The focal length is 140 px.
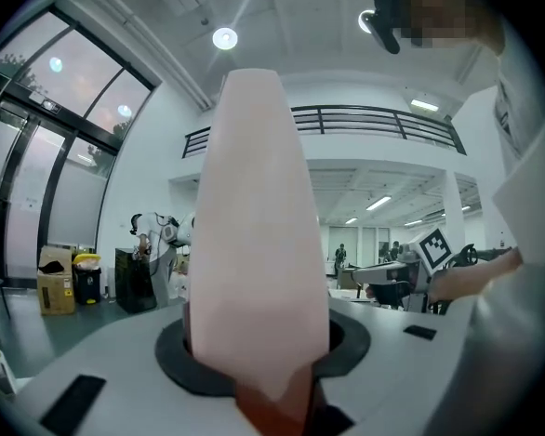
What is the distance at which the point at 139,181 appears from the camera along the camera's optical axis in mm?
1971

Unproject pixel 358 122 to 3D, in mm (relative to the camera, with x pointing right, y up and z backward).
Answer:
(1562, 1713, -2059)

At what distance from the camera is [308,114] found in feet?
7.437

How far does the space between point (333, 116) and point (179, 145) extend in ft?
11.262

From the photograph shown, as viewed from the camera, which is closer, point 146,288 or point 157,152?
point 146,288

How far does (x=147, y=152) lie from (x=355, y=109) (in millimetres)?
4122

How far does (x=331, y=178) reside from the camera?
290.9 centimetres

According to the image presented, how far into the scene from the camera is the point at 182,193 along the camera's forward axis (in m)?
3.053

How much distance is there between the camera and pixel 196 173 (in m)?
2.420

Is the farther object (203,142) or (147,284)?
(203,142)

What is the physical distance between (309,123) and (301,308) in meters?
2.885

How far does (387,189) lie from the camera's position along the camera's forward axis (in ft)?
9.712

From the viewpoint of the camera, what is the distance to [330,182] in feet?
10.054

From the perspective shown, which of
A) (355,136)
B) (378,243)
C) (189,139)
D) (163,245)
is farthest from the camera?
(378,243)

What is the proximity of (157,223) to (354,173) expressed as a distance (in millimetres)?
3283

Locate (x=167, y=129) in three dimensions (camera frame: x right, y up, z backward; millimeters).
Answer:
(-2342, 2062, -2409)

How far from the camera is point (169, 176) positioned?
2630 millimetres

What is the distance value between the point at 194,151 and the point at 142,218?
7.372 ft

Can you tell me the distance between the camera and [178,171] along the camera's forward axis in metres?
2.580

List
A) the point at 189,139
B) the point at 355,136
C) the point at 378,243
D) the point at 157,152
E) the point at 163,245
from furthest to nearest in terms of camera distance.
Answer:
the point at 378,243 > the point at 189,139 > the point at 157,152 > the point at 355,136 > the point at 163,245

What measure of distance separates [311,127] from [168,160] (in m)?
3.039

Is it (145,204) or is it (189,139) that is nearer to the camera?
(145,204)

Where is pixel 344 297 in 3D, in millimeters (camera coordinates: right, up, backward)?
(975, -1041, -1623)
